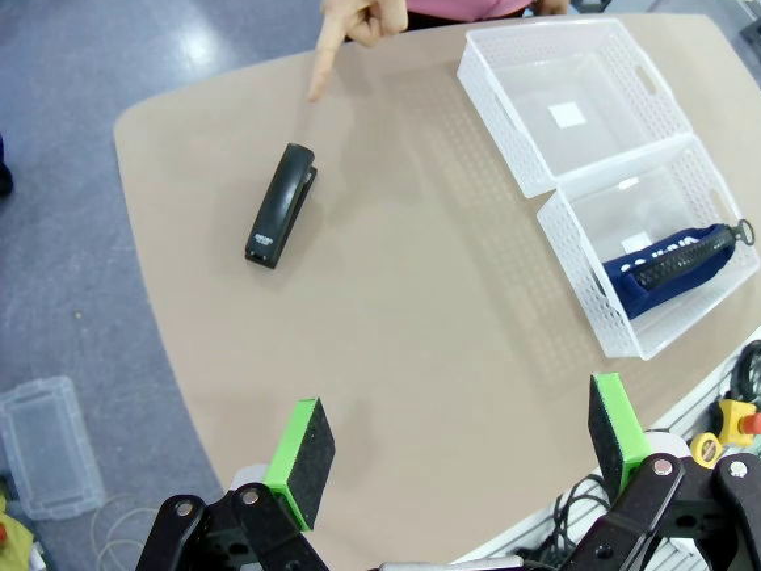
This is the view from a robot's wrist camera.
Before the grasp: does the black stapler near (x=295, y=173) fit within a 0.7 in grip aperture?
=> No.
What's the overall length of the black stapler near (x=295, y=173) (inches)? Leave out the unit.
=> 5
